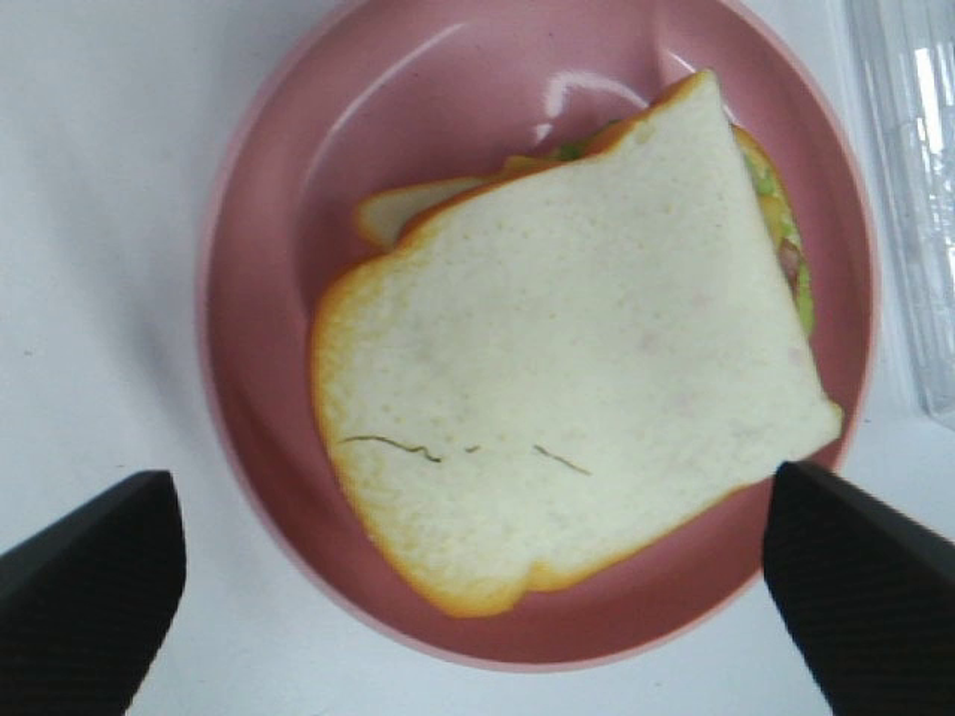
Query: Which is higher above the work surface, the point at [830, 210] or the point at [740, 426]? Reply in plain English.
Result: Of the point at [830, 210] and the point at [740, 426], the point at [740, 426] is higher.
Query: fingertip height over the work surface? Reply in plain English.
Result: To bring its tips level with the work surface, the hand must descend 0.115 metres.
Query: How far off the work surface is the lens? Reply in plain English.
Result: The lens's height over the work surface is 0.226 metres.
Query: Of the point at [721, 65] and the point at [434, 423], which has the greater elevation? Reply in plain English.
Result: Of the point at [721, 65] and the point at [434, 423], the point at [434, 423] is higher.
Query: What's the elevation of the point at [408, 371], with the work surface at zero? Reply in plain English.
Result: The point at [408, 371] is 0.048 metres above the work surface.
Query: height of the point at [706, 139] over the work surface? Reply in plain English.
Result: The point at [706, 139] is 0.053 metres above the work surface.
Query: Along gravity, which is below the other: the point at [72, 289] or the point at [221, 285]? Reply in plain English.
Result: The one that's lower is the point at [72, 289].
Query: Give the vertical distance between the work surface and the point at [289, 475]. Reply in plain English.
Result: Relative to the work surface, the height of the point at [289, 475] is 0.016 metres.
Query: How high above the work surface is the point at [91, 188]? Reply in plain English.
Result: The point at [91, 188] is 0.000 metres above the work surface.
